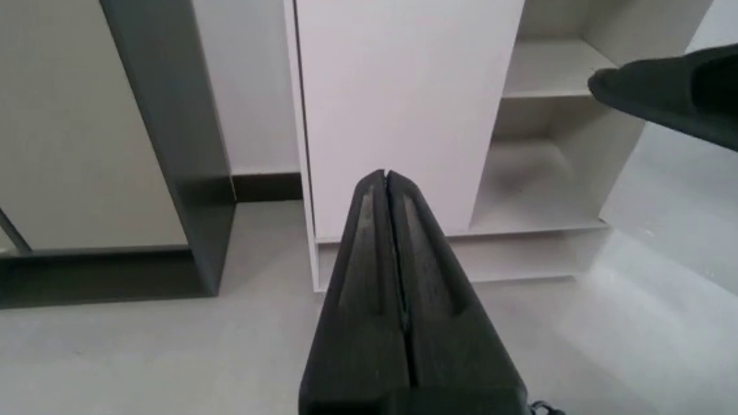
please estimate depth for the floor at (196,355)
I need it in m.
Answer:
I'd estimate 0.523 meters.
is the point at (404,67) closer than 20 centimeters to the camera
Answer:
no
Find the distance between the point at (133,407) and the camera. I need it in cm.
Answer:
47.1 centimeters.
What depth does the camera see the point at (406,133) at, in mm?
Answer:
Around 438 millimeters.
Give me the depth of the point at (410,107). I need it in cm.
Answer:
That's 41.9 centimeters.
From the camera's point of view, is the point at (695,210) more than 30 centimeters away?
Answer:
yes
